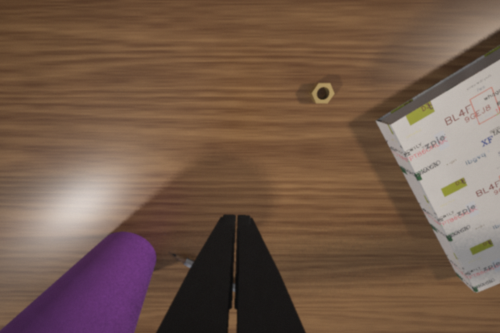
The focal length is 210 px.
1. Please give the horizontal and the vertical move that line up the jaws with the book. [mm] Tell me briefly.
About 197 millimeters to the right and 7 millimeters up.
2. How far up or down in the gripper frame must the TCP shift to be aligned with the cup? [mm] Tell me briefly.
You need 77 millimeters down.
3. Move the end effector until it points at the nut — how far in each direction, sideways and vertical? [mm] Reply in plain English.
74 millimeters to the right and 61 millimeters up in the end effector's frame.
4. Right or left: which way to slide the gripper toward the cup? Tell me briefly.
I'm going with left.
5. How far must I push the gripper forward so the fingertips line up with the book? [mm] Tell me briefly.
76 millimeters from the fingertips.
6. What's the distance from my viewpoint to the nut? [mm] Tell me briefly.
Depth: 179 millimeters.
